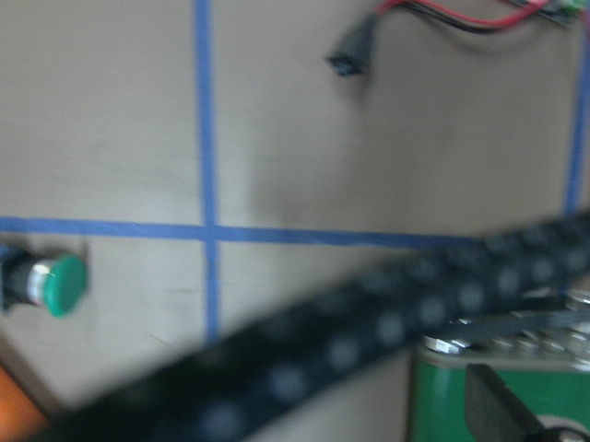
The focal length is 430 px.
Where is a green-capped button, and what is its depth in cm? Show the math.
Pixel: (64, 285)
Edges: (47, 309), (79, 260)
Span in pixels = √((79 − 47)² + (309 − 260)²) = 59 px
Real span ≈ 3.6 cm
Depth = focal length × real span ÷ span in pixels = 430 × 3.6 ÷ 59 = 26.2 cm
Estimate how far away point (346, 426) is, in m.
0.31
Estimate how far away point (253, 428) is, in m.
0.14
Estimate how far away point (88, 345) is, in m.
0.30
